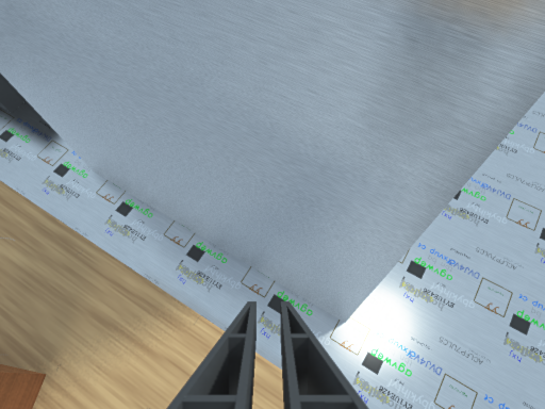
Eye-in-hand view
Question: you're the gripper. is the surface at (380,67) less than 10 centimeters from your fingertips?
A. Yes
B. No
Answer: B

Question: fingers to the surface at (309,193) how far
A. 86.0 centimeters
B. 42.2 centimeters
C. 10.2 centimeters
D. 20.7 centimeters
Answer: B

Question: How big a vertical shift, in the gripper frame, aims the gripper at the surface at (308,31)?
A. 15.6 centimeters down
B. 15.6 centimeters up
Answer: B

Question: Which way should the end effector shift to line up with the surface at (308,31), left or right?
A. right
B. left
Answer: A

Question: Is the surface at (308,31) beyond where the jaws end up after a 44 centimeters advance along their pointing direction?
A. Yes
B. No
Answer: B

